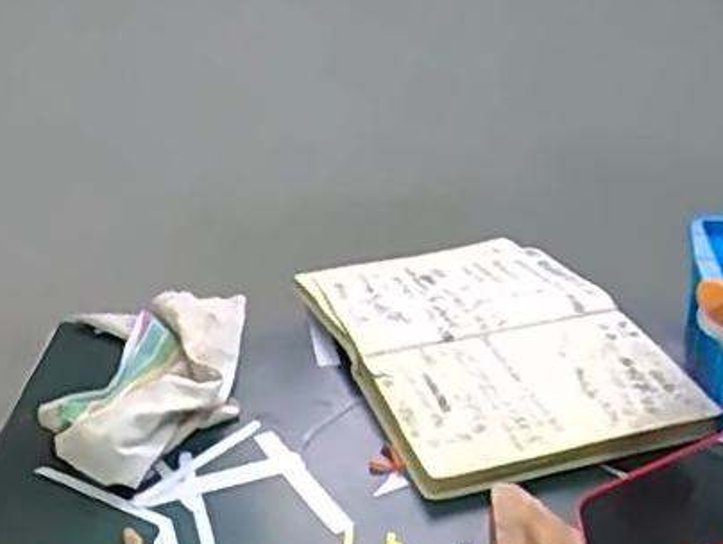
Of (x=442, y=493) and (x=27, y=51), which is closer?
(x=442, y=493)

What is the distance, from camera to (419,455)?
2.110 feet

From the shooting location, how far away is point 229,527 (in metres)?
0.612

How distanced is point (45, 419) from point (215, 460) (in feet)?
0.388

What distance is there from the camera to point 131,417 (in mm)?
650

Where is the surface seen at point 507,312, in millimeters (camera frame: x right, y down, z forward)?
(110, 31, 773)

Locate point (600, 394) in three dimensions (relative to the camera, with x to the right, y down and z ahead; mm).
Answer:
(159, 82, 683)

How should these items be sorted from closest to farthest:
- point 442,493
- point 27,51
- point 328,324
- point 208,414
point 442,493, point 208,414, point 328,324, point 27,51

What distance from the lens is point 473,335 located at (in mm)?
750

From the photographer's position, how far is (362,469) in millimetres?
660

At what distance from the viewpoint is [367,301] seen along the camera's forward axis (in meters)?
0.792

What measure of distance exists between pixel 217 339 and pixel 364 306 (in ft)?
0.382

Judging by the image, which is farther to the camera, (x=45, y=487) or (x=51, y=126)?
(x=51, y=126)

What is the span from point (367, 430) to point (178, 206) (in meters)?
0.889

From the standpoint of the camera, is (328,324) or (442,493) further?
(328,324)

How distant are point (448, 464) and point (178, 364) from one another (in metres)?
0.206

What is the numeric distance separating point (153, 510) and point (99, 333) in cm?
21.3

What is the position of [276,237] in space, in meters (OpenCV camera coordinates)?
(-0.120, -0.049, 1.434)

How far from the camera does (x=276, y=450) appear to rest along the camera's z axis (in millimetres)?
668

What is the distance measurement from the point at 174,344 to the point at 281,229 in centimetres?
69.0

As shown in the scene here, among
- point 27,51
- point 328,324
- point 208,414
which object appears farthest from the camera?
point 27,51

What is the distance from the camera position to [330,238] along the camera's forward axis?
4.631 feet

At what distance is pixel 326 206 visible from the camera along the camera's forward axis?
4.647 ft
